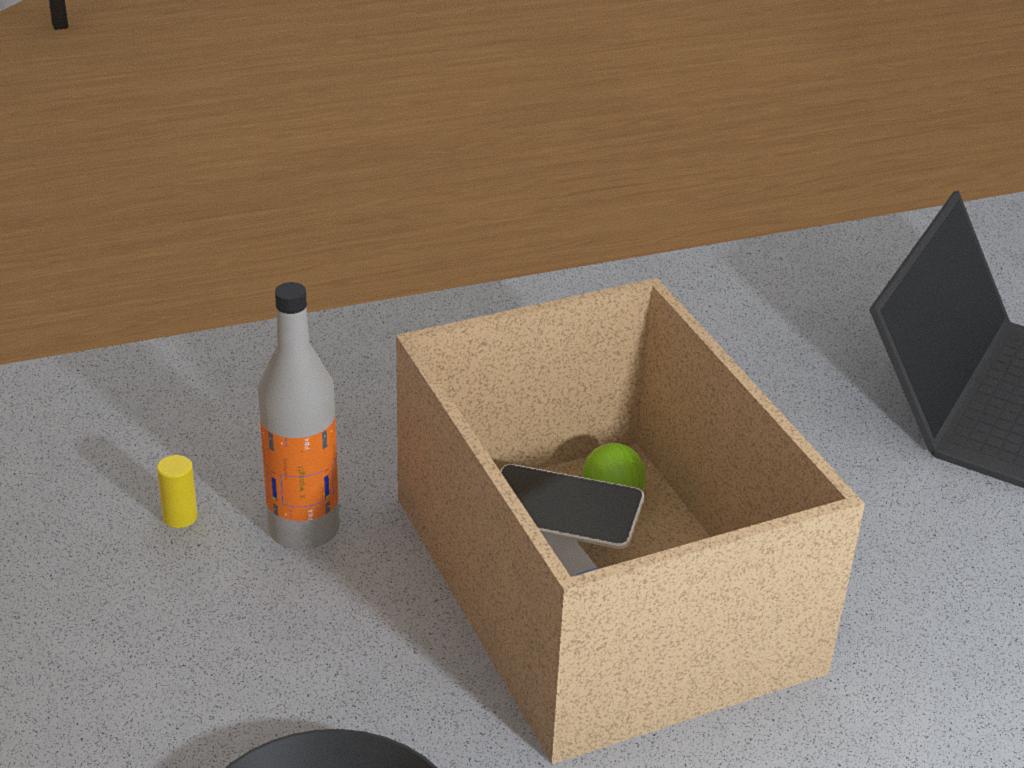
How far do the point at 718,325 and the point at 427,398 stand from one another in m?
0.594

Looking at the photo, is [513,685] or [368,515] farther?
[368,515]

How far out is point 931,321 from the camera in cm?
193.0

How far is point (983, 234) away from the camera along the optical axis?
2.298 meters

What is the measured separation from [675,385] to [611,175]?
2012mm

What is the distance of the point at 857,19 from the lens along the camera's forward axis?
4449 mm

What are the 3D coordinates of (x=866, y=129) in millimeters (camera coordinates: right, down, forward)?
(847, -608, 3938)

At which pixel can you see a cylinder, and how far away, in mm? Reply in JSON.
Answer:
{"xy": [177, 491], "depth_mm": 1724}

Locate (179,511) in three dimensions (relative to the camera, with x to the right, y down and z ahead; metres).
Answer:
(-0.351, 0.135, 1.740)

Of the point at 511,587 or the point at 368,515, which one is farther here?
the point at 368,515

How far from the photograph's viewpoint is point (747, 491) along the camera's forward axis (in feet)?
5.460

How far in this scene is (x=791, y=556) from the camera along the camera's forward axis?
4.869 ft

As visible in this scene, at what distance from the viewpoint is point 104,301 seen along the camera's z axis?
10.657ft

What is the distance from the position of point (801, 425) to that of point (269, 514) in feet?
2.083

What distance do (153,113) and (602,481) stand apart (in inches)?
96.83

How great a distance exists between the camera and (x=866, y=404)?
197.2cm

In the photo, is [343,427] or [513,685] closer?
[513,685]

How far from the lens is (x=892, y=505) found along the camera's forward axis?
5.982ft
